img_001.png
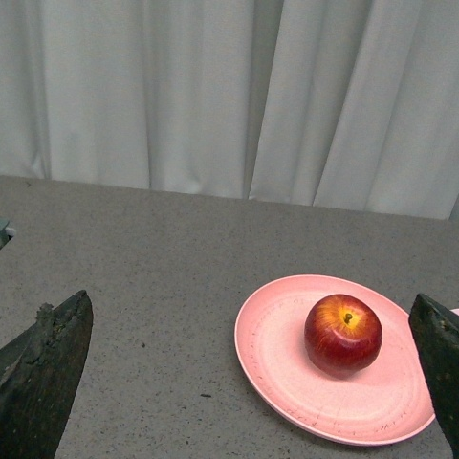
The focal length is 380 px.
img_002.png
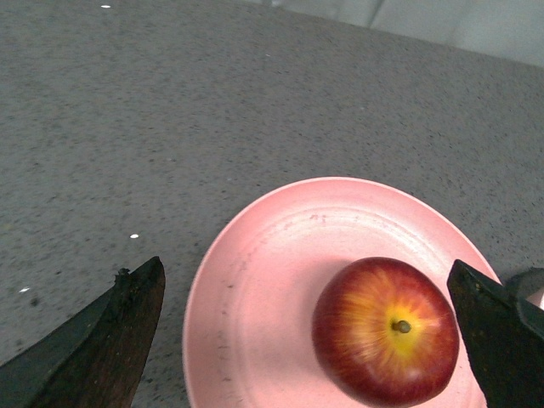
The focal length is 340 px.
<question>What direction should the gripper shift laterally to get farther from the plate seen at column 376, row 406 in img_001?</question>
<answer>left</answer>
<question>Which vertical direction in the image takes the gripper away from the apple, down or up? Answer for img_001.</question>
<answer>up</answer>
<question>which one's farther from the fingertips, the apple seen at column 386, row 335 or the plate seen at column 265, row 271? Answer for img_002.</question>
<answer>the plate</answer>
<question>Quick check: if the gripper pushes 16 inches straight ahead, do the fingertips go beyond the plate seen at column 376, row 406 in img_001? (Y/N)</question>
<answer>Y</answer>
